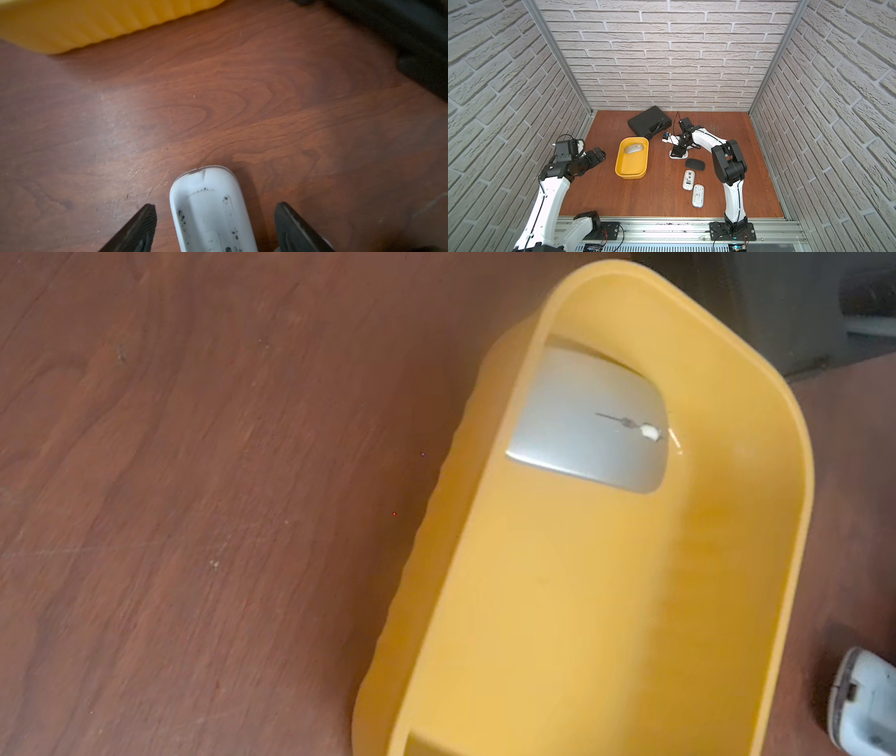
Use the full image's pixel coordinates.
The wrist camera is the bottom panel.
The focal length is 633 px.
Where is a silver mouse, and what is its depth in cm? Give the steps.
Location: (585, 430)
Opposite edges: (581, 477), (613, 363)
Apparent size = sqrt((613 - 581)^2 + (477 - 363)^2) = 118 px
Real size: about 5.5 cm
Distance = focal length * real size / apparent size = 633 * 5.5 / 118 = 29.5 cm
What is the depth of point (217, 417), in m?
0.26
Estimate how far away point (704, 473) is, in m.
0.34
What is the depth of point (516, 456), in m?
0.29
